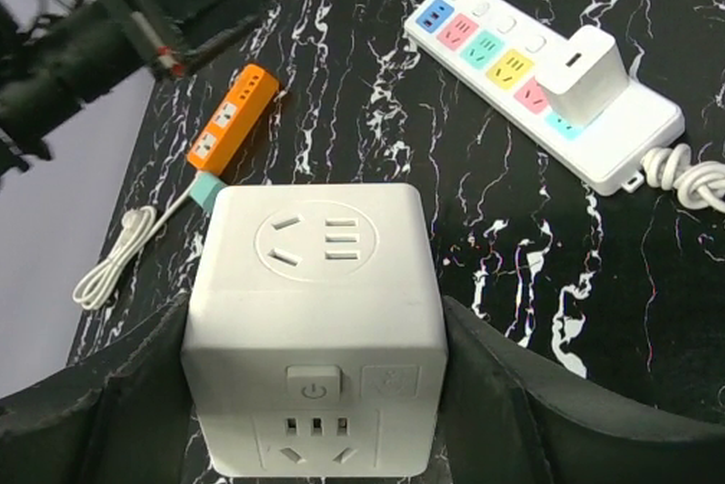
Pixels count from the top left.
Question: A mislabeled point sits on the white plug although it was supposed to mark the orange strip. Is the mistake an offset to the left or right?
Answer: right

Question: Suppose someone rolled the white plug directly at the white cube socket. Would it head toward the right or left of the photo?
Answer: left

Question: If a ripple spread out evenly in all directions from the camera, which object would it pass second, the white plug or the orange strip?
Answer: the orange strip

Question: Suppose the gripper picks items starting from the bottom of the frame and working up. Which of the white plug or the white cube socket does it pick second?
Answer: the white plug

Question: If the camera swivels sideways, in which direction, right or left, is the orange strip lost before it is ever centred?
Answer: right

